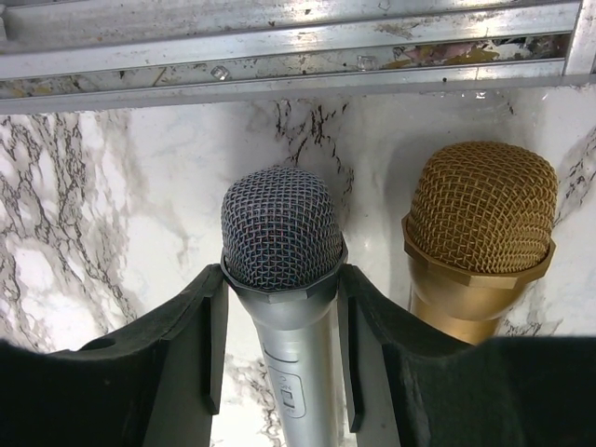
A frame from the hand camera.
### Would a gripper moving from the silver microphone at column 279, row 219 to the gold microphone at column 480, row 219 need to go leftward in the frame?
No

### Viewing this image upside down (turned, not mirrored), which side of the silver microphone at column 279, row 219 is the gold microphone at column 480, row 219 on, right or left?
Left

